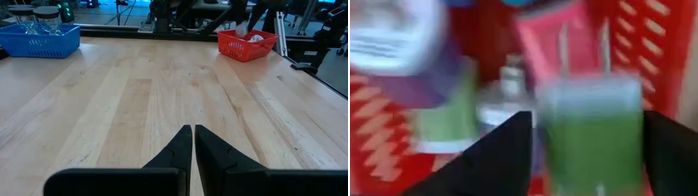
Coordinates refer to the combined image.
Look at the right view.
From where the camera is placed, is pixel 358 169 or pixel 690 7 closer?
pixel 690 7

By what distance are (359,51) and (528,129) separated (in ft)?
0.20

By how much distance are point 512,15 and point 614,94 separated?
0.08 metres

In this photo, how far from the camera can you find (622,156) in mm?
95

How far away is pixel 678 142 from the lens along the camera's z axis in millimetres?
80

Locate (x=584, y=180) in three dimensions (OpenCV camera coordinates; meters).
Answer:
(0.016, 0.021, 0.095)

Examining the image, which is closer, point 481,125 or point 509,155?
point 509,155

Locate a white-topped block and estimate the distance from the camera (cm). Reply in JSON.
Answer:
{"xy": [380, 35], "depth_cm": 11.2}

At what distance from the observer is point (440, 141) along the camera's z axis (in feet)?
0.45

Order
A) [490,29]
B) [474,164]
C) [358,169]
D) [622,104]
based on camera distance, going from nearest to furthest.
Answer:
[474,164] < [622,104] < [358,169] < [490,29]

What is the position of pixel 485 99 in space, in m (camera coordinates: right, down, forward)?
(-0.015, 0.000, 0.144)

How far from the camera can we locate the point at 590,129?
94 millimetres

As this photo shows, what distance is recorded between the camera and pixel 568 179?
94 mm

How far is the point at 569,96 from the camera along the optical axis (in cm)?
9.3

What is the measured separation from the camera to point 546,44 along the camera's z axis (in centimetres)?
13.1

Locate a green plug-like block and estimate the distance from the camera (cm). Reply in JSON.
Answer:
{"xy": [589, 145], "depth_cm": 9.4}

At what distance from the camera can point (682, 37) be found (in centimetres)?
10.9
